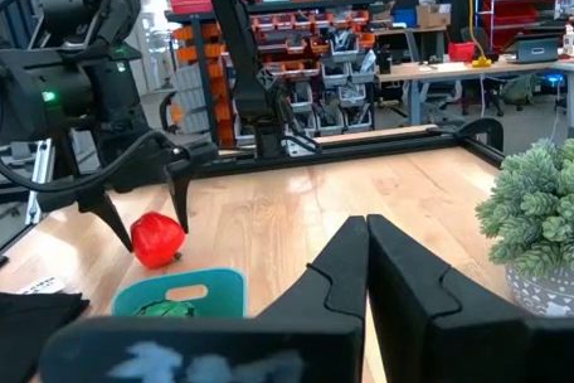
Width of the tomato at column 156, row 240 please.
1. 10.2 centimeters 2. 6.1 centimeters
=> 2.
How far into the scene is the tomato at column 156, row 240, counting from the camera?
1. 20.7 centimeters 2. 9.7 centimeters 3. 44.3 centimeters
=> 3.
